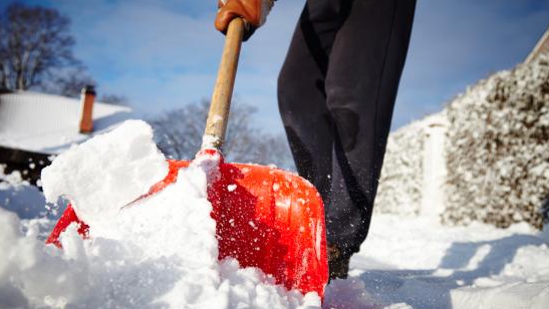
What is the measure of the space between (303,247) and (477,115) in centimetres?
515

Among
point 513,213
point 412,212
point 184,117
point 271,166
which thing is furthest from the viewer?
point 184,117

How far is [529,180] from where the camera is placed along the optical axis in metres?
4.30

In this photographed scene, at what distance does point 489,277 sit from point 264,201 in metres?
1.71

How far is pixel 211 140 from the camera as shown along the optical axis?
1.22 m

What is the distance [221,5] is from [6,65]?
25300mm

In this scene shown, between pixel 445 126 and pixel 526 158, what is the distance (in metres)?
2.05

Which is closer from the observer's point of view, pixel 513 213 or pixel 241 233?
pixel 241 233

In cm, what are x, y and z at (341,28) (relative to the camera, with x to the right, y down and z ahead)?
(29, -55, 156)

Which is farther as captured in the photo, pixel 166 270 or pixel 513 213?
pixel 513 213

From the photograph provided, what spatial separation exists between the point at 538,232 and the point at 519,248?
1.57 m

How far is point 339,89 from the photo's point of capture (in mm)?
1480

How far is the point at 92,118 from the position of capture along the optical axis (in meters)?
14.8

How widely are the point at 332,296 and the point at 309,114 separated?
2.86 feet

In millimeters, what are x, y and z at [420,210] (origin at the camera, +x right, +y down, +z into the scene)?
(2791, 1066, 7014)

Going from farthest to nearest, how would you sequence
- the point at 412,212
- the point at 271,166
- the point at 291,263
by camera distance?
the point at 412,212 → the point at 271,166 → the point at 291,263

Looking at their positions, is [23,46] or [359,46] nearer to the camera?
[359,46]

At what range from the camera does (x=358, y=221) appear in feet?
4.44

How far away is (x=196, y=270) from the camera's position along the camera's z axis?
827 mm

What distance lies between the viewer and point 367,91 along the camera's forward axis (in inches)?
56.6

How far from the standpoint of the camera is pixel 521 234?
3939mm

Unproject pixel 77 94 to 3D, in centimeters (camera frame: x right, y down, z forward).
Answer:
(-1283, -390, 2344)

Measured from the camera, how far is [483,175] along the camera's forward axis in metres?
5.04
